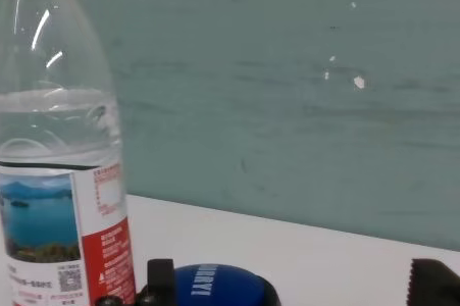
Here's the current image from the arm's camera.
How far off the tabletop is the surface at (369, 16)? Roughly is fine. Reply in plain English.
Its height is 7 in.
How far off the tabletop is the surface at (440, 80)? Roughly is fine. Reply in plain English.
It's 5 in up.
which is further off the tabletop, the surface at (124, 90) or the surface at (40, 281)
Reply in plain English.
It's the surface at (124, 90).
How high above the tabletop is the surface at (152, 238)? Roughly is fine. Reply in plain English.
Its height is 0 in.
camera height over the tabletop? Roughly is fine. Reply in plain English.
The camera is at 7 in.
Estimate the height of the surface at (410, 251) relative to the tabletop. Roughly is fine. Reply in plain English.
It's 0 in up.
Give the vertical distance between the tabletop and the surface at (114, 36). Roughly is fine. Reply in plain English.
It's 7 in up.
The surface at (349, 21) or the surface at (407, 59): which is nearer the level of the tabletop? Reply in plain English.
It's the surface at (407, 59).
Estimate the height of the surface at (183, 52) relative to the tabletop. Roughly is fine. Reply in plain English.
Its height is 6 in.
